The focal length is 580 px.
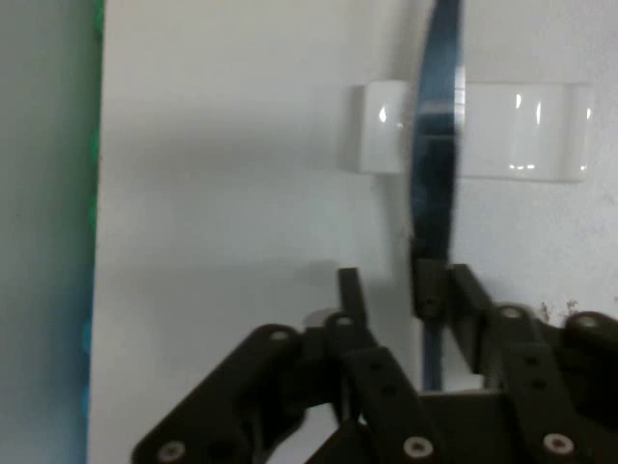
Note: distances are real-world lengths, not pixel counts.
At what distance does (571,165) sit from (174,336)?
6.47 inches

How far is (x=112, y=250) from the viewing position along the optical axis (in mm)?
244

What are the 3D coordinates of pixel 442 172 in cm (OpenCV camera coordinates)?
(4.3, -1.9, 19.0)

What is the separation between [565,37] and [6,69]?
309mm

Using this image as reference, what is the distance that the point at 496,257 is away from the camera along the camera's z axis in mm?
220

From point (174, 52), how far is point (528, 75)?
0.445 feet

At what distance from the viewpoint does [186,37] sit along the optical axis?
9.16 inches

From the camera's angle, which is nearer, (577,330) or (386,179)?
(577,330)

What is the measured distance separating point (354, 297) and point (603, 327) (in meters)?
0.065

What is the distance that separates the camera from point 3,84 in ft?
1.157

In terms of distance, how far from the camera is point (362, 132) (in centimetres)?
21.1

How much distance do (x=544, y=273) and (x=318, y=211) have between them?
8.8cm

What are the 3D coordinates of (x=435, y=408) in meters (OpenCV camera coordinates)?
(0.024, 0.034, 0.113)

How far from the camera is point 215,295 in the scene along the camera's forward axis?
0.787 feet

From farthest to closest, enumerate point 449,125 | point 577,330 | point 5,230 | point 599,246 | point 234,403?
point 5,230 > point 599,246 > point 449,125 > point 577,330 > point 234,403

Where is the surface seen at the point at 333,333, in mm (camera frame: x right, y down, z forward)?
(6, 26, 146)

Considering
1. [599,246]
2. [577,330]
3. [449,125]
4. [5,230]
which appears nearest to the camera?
[577,330]

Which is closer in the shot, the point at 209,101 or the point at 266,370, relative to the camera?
the point at 266,370

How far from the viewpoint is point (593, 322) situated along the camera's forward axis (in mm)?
149

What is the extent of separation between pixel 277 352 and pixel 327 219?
10.0cm

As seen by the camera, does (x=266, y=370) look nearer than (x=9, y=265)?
Yes

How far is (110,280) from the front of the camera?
0.245 metres

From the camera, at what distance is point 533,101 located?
192 mm
